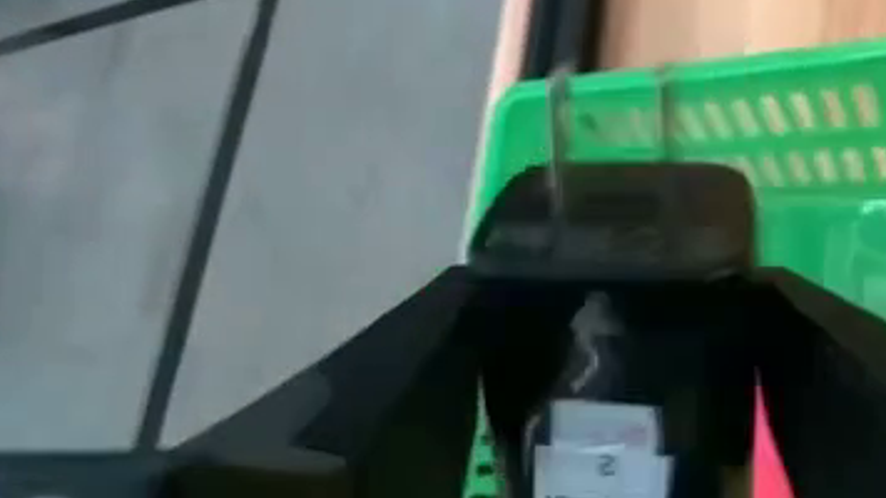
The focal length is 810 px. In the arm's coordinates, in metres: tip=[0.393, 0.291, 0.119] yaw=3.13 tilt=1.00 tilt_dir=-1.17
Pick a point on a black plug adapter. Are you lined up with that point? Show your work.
Black plug adapter: pixel (606, 247)
Where the gripper would land if lowered straight down: (624, 305)
Gap right in the image ≈ 0.008 m, ignoring height (the point only appears left of the landing spot because of the viewpoint)
Gap up in the image ≈ -0.001 m
Image right, in the arm's axes = (cos(yaw), sin(yaw)) = (cos(3.13), sin(3.13)) = (-1.000, 0.012)
Image up, in the arm's axes = (-sin(yaw), cos(yaw)) = (-0.012, -1.000)
Move = gap right · image right + gap up · image up = 0.008 · (-1.000, 0.012) + (-0.001) · (-0.012, -1.000) = (-0.008, 0.001) m
Target = tip + move = (0.393, 0.291) + (-0.008, 0.001) = (0.385, 0.292) m
Length of the move = √((-0.008)² + 0.001²) = 0.008 m
Lined up (within 0.02 m)? 0.008 < 0.02, so yes
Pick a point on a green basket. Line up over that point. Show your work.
Green basket: pixel (747, 135)
Where the gripper would land if lowered straight down: (624, 305)
Gap right in the image ≈ -0.003 m
Gap up in the image ≈ 0.071 m
Image right, in the arm's axes = (cos(yaw), sin(yaw)) = (cos(3.13), sin(3.13)) = (-1.000, 0.012)
Image up, in the arm's axes = (-sin(yaw), cos(yaw)) = (-0.012, -1.000)
Move = gap right · image right + gap up · image up = -0.003 · (-1.000, 0.012) + 0.071 · (-0.012, -1.000) = (0.002, -0.071) m
Target = tip + move = (0.393, 0.291) + (0.002, -0.071) = (0.395, 0.220) m
Length of the move = √(0.002² + (-0.071)²) = 0.071 m
Lined up before moving (within 0.02 m)? 0.071 ≥ 0.02, so no
